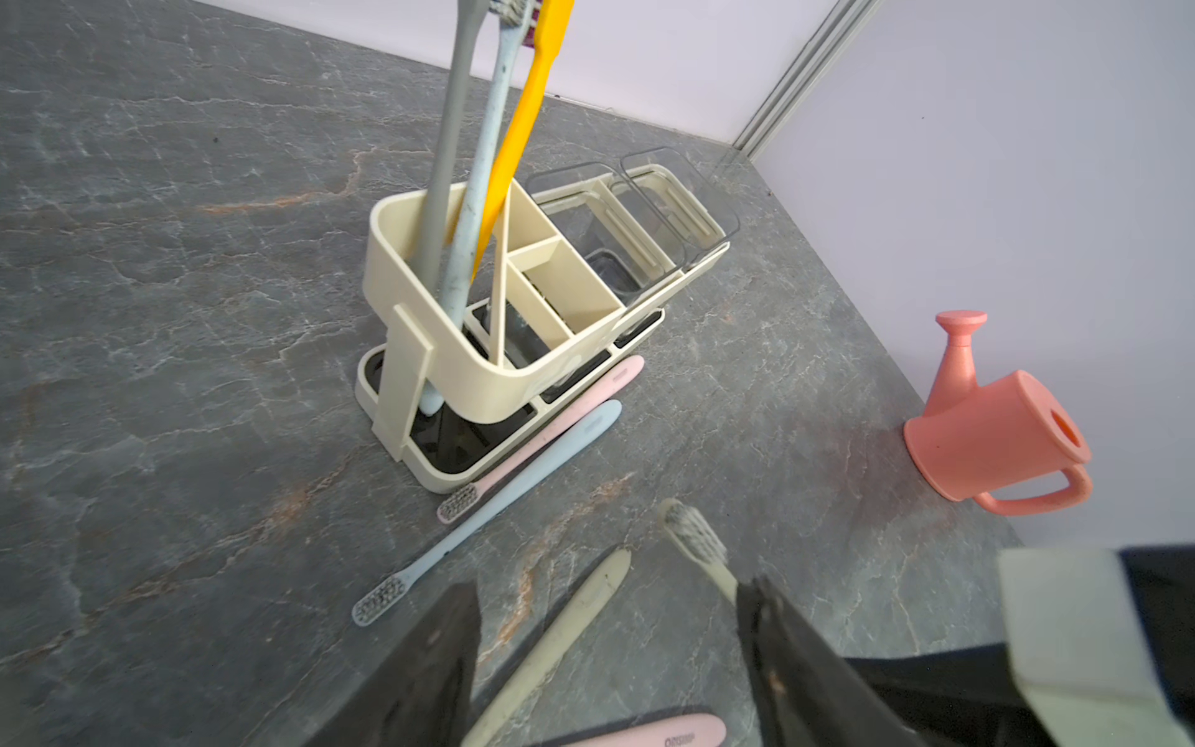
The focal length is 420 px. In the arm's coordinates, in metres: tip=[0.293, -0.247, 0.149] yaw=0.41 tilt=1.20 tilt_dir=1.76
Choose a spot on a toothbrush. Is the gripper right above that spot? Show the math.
Toothbrush: pixel (392, 589)
Going straight down, the gripper lands at: (461, 664)
Gap right in the image ≈ -0.037 m
Gap up in the image ≈ 0.023 m
Image right, in the arm's axes = (cos(yaw), sin(yaw)) = (cos(0.41), sin(0.41)) = (0.917, 0.399)
Image up, in the arm's axes = (-sin(yaw), cos(yaw)) = (-0.399, 0.917)
Move = gap right · image right + gap up · image up = -0.037 · (0.917, 0.399) + 0.023 · (-0.399, 0.917) = (-0.043, 0.006) m
Target = tip + move = (0.293, -0.247) + (-0.043, 0.006) = (0.250, -0.241) m
Distance to move = √((-0.043)² + 0.006²) = 0.043 m
Lined up (within 0.02 m)? 0.043 ≥ 0.02, so no
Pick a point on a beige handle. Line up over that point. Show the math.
Beige handle: pixel (599, 587)
Going straight down, the gripper lands at: (461, 664)
Gap right in the image ≈ 0.064 m
Gap up in the image ≈ 0.034 m
Image right, in the arm's axes = (cos(yaw), sin(yaw)) = (cos(0.41), sin(0.41)) = (0.917, 0.399)
Image up, in the arm's axes = (-sin(yaw), cos(yaw)) = (-0.399, 0.917)
Move = gap right · image right + gap up · image up = 0.064 · (0.917, 0.399) + 0.034 · (-0.399, 0.917) = (0.045, 0.057) m
Target = tip + move = (0.293, -0.247) + (0.045, 0.057) = (0.338, -0.190) m
Distance to move = √(0.045² + 0.057²) = 0.073 m
Lined up before the move (within 0.02 m)? 0.073 ≥ 0.02, so no
